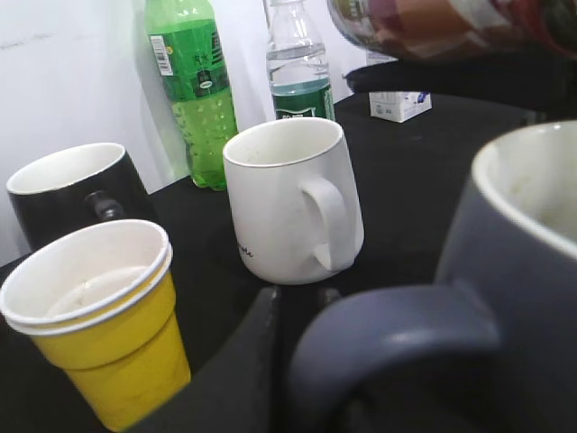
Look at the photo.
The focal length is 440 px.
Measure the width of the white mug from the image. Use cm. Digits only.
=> 8.2
